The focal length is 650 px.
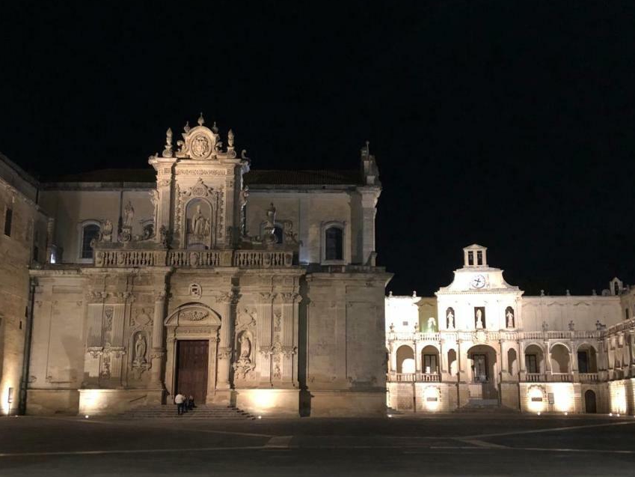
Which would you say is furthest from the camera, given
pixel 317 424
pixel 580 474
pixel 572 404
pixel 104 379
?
pixel 572 404

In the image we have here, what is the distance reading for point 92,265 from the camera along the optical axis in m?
39.1

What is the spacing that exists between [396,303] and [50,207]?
38.5 meters

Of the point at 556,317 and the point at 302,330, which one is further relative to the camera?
the point at 556,317

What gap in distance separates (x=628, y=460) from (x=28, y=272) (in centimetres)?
3547

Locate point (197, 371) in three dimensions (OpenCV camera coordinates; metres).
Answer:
(-6.76, 7.48, 36.46)

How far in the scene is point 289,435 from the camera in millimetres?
20637

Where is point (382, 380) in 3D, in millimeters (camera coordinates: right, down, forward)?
(3777, 8220, 37513)

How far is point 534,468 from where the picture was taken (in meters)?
11.7

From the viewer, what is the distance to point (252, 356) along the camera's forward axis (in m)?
36.2

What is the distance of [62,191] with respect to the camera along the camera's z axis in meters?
44.9

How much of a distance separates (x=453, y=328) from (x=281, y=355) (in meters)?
35.6

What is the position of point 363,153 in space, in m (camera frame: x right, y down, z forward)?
(3.25, -5.95, 46.10)

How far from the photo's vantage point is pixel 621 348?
202 ft

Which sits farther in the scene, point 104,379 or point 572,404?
point 572,404

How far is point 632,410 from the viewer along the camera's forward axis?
57556 millimetres

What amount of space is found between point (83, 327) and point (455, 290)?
41.3 meters

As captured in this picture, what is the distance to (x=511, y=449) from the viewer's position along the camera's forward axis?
15.9 m

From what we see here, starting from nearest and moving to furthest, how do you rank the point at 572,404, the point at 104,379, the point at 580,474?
the point at 580,474 < the point at 104,379 < the point at 572,404

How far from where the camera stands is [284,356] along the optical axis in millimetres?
36204

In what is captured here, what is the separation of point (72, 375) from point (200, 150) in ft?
50.7

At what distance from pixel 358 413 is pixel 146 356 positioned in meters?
12.4

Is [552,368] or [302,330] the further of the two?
[552,368]
